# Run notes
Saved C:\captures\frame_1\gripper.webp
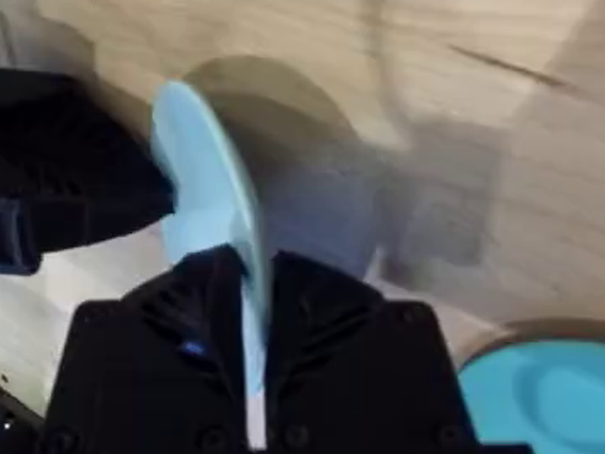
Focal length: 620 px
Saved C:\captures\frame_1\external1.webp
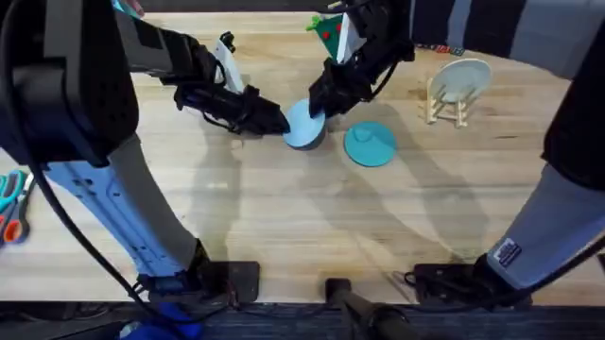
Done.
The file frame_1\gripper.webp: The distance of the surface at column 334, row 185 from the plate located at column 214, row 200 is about 0.044 meters.
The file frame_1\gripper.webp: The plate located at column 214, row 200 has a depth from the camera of 0.216 meters.
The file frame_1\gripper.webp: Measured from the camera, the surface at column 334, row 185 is 0.226 meters away.
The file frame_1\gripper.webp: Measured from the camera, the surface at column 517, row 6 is 0.167 meters away.
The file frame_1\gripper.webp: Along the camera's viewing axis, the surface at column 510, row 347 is 0.214 meters out.
